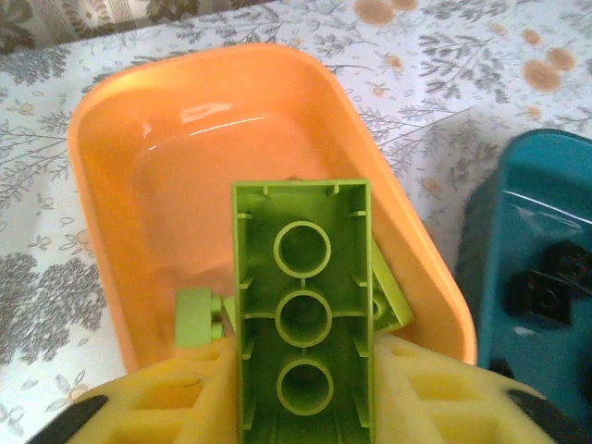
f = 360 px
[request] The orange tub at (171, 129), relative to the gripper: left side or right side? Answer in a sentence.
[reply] In the photo, the orange tub is found to the left of the gripper.
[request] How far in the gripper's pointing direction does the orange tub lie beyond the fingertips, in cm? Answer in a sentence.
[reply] The along-axis distance from the fingertips to the orange tub works out to 19.2 centimetres.
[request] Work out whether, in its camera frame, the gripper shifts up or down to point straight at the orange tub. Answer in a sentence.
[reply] In my own camera frame, to point at the orange tub I have to go up.
